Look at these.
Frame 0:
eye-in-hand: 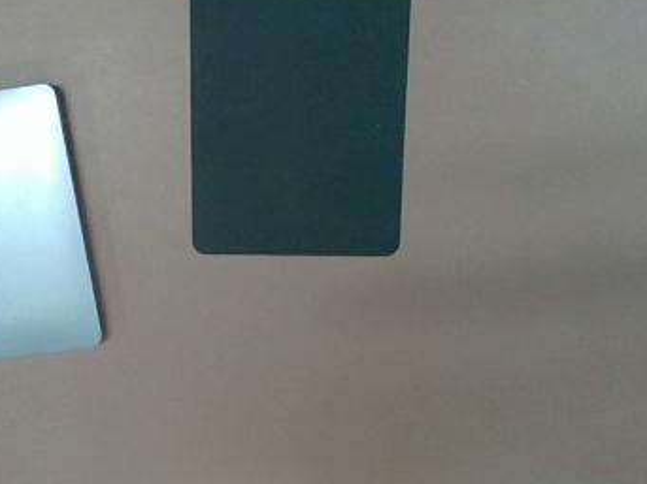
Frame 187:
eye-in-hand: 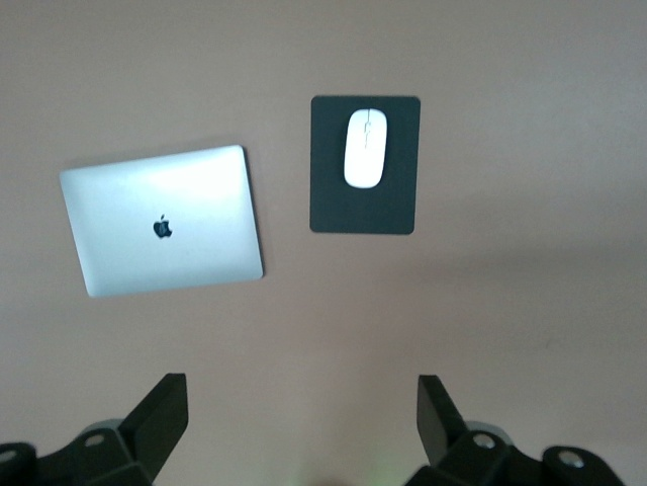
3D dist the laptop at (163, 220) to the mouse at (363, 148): 34 centimeters
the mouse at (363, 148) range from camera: 58 centimeters
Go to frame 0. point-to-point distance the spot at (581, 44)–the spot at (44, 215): 43 centimeters
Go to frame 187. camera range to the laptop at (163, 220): 63 centimeters
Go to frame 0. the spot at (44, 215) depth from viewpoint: 56 centimeters
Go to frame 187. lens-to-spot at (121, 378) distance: 69 centimeters
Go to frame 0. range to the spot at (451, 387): 61 centimeters
